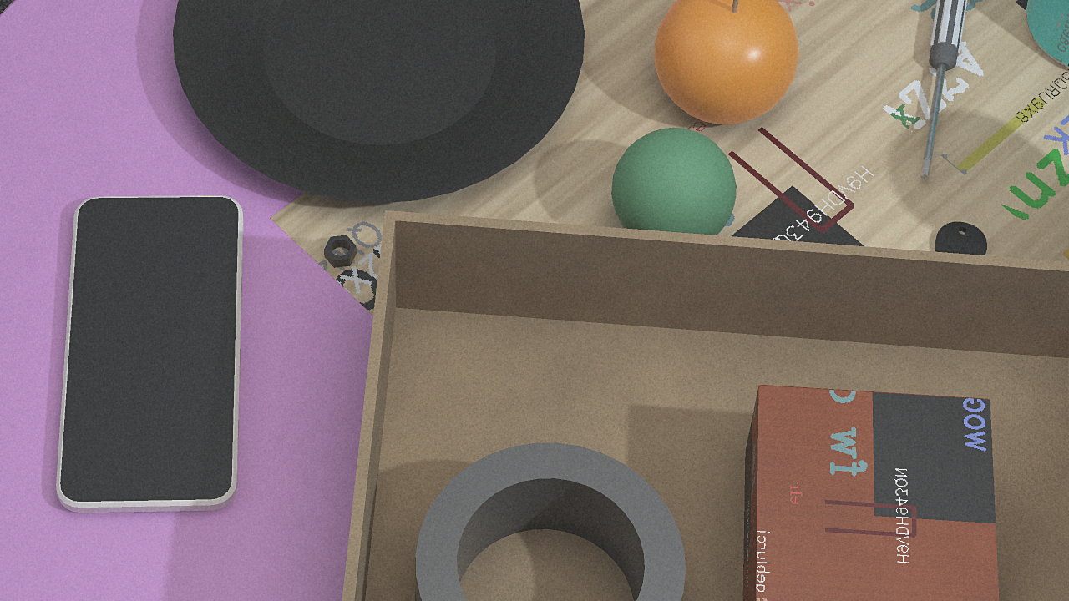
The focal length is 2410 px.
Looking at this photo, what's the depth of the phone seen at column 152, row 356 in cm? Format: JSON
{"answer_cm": 106.2}
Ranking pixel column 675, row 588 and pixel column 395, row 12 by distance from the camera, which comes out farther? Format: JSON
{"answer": "pixel column 395, row 12"}
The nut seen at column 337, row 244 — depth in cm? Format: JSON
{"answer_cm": 110.3}
